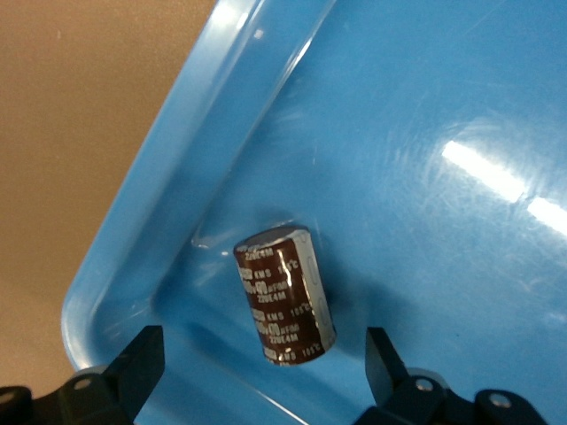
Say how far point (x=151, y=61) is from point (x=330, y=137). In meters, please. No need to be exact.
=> 0.08 m
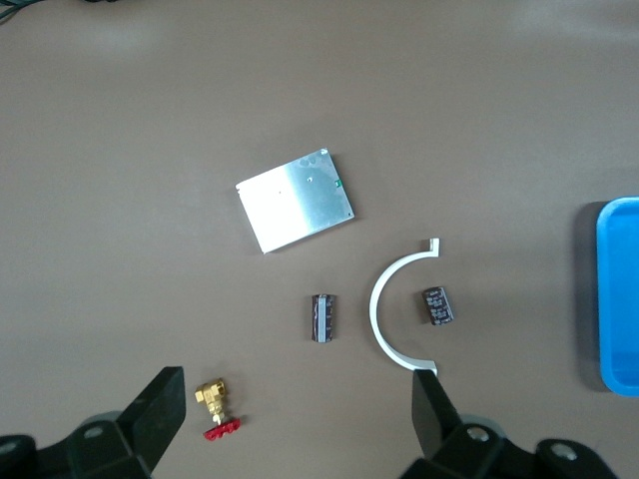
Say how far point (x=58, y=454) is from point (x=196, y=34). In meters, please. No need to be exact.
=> 0.58 m
